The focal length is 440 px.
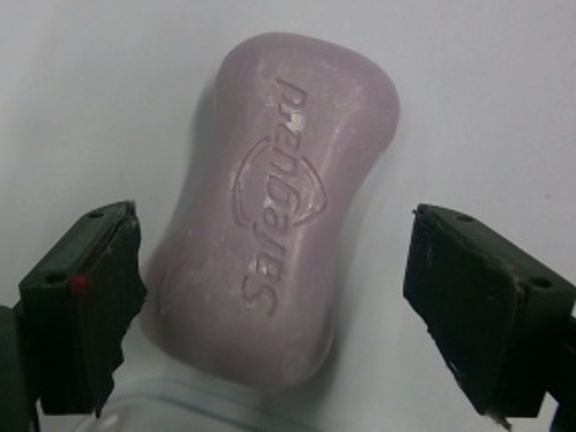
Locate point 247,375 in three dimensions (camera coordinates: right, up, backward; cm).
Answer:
(-1.0, -3.8, -10.5)

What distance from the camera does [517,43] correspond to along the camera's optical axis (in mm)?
152

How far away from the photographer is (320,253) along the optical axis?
0.355 ft

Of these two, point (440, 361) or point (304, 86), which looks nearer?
point (304, 86)

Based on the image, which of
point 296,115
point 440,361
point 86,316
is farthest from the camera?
point 440,361

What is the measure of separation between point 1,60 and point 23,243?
0.207 ft

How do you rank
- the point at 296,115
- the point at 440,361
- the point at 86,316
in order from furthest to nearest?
the point at 440,361 > the point at 296,115 > the point at 86,316

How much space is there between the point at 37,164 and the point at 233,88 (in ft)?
0.230

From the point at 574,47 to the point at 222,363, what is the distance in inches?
5.81

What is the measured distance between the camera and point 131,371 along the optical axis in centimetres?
12.5

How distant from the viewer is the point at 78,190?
0.433 ft

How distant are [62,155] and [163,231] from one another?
4.1cm

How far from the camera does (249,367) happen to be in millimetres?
104

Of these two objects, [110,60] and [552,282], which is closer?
[552,282]

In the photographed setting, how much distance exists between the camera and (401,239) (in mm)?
138

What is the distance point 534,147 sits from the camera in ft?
0.481

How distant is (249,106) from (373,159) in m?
0.036

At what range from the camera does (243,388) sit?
127 millimetres

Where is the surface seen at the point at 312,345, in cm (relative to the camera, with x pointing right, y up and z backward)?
(0.6, -3.1, -10.6)

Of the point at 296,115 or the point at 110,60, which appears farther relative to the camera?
the point at 110,60

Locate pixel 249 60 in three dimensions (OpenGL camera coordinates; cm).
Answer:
(-1.0, 4.0, -11.3)

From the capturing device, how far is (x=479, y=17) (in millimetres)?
153
